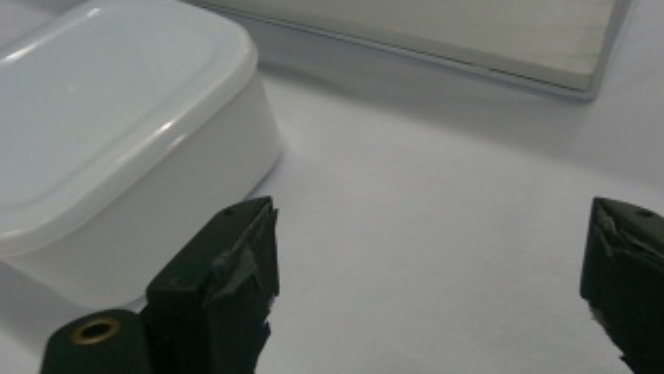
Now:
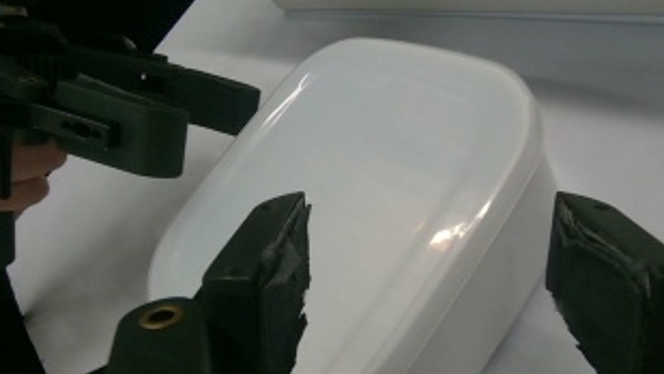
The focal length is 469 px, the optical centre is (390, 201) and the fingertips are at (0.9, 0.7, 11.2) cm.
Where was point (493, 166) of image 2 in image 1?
[208, 80]
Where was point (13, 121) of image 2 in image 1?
out of view
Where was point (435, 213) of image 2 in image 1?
[159, 106]
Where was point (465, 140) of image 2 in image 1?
[195, 64]
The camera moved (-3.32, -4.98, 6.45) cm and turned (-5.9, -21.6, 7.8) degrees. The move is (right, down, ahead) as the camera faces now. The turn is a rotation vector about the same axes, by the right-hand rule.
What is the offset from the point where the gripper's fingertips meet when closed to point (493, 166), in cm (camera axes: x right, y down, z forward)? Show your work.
Match in image 1: (208, 80)
Lens distortion: small
Without the rotation = (208, 80) rotated by (5.9, 21.6, -7.8) degrees = (373, 51)
Disparity in x = 373 - 493 = -120 px
Pixels from centre = 373 - 390 = -17 px
Depth = (focal length * move right - pixels from centre * move ahead) / disparity = (469 * (-3.32) - (-17) * 6.45) / (-120) = (-1557.08 - (-109.65)) / (-120) = -1447.43 / (-120) = 12.1 cm
Right of the camera = (x - centre x) * depth / focal length = (493 - 390) * 12.1 / 469 = 2.7 cm
Down from the camera = (y - centre y) * depth / focal length = (166 - 201) * 12.1 / 469 = -0.9 cm
Offset = (right, down, depth) - fingertips = (2.7, -0.9, 12.1) - (0.9, 0.7, 11.2) = (1.8, -1.6, 0.9) cm
Between the fingers? maybe
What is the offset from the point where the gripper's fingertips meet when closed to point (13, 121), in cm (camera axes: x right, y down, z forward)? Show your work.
Match in image 1: out of view, so can't triangulate
Depth by eye: about 14.9 cm
Right of the camera = (x - centre x) * depth / focal length = (13 - 390) * 14.9 / 469 = -12.0 cm
Down from the camera = (y - centre y) * depth / focal length = (121 - 201) * 14.9 / 469 = -2.5 cm
Offset = (right, down, depth) - fingertips = (-12.0, -2.5, 14.9) - (0.9, 0.7, 11.2) = (-12.9, -3.2, 3.7) cm
Between the fingers? no
